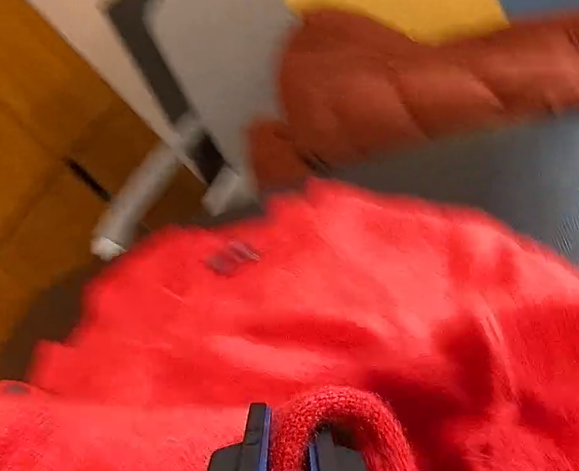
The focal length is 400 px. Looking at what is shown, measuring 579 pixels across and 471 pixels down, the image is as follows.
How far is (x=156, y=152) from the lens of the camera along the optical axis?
147.0 cm

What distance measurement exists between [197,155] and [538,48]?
3.034ft

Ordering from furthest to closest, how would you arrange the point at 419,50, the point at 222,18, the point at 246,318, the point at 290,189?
1. the point at 222,18
2. the point at 419,50
3. the point at 290,189
4. the point at 246,318

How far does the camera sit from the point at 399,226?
22.1 cm

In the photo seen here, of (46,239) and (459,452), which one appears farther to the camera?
(46,239)

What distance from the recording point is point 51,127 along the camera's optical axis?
113.1 cm

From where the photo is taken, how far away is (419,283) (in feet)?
0.58

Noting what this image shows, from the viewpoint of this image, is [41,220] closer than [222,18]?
No

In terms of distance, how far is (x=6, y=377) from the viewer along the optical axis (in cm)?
58.4

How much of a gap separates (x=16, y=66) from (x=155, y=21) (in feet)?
1.94

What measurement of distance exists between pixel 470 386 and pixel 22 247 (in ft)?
4.01

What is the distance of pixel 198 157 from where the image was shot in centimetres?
113.7

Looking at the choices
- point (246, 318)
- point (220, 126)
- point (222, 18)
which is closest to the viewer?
point (246, 318)

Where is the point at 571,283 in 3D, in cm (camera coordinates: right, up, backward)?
(12.0, -1.4, -13.6)

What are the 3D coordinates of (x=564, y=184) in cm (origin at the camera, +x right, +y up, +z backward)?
(15.4, 3.7, -18.2)

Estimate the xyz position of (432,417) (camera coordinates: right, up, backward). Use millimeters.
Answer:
(48, -58, -114)

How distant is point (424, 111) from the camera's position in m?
0.40

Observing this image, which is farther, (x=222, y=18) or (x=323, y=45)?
(x=222, y=18)

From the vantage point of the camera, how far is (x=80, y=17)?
1.15 metres

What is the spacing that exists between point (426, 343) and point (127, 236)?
2.394 ft

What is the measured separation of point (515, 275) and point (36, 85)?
4.822 feet

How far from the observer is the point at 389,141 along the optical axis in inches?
16.86

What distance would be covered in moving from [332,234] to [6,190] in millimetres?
1155
